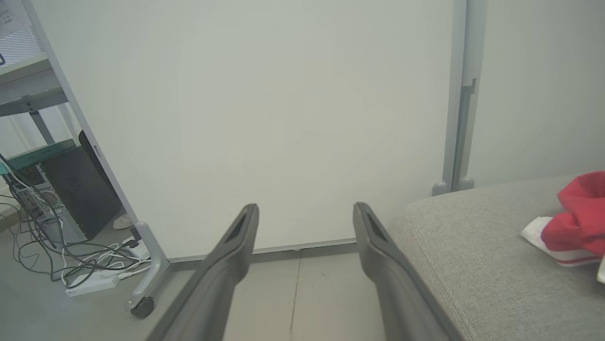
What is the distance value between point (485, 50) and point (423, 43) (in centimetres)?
15.7

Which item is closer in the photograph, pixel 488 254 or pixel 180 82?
pixel 488 254

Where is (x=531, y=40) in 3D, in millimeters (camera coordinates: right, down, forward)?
(562, -314, 532)

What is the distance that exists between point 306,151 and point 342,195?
179mm

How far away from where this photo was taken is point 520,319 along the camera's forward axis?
192 mm

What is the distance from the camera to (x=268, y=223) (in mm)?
765

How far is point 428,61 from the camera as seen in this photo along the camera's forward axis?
0.561 m

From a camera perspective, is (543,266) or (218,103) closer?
(543,266)

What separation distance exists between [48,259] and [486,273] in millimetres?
1737

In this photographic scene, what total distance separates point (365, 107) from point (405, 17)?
217 millimetres

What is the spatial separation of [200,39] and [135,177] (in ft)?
1.479

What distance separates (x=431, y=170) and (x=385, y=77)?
0.302 meters

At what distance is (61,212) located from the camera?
1156 millimetres

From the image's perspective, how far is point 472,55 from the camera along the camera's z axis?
0.555m

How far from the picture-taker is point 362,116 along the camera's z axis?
2.026 ft

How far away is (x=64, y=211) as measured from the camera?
1.158 metres

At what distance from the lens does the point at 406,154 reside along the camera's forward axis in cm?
65.7

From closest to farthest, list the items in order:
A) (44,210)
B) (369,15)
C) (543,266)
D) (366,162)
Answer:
1. (543,266)
2. (369,15)
3. (366,162)
4. (44,210)

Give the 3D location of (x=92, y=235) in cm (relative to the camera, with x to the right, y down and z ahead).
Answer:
(-116.8, 37.2, 129.1)

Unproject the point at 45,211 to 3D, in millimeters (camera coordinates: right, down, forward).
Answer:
(-1282, 210, 1127)

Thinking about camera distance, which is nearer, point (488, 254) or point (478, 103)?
point (488, 254)

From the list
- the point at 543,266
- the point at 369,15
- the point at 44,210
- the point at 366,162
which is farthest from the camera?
the point at 44,210

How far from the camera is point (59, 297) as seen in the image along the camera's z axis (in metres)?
0.857
